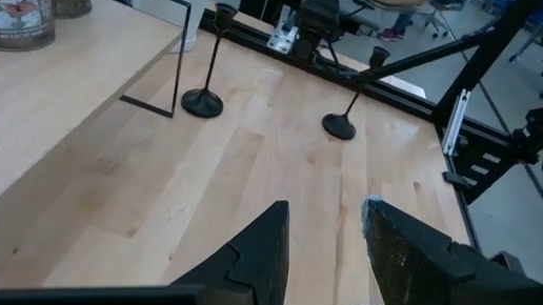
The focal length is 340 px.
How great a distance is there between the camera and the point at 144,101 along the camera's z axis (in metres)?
0.543

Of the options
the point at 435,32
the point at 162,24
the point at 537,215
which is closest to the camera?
the point at 162,24

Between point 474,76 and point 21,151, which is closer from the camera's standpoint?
point 21,151

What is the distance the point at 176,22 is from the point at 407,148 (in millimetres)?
508

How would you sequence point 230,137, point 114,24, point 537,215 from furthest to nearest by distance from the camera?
1. point 537,215
2. point 230,137
3. point 114,24

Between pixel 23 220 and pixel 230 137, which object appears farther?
pixel 230 137

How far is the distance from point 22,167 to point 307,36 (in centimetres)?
65.0

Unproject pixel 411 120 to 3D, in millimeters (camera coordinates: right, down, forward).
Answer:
(331, -76, 782)

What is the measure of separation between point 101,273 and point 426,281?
1.149 ft

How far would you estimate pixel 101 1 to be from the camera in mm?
423

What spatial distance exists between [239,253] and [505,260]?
527 mm

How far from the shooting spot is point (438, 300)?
0.201ft

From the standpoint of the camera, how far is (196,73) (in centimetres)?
64.2

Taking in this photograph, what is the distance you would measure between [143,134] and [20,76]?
20.5 centimetres

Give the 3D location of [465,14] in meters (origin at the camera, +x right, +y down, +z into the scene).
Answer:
(2.809, -2.004, 4.719)

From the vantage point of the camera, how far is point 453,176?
2.143 feet

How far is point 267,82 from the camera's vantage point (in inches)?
27.57

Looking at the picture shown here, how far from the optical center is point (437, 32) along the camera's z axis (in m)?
4.459

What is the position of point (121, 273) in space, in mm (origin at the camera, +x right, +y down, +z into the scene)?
(-148, 120, 346)

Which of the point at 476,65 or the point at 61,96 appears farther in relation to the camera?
the point at 476,65

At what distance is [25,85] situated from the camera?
0.286 meters

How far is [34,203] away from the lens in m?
0.373

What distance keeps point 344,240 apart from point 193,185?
0.217m
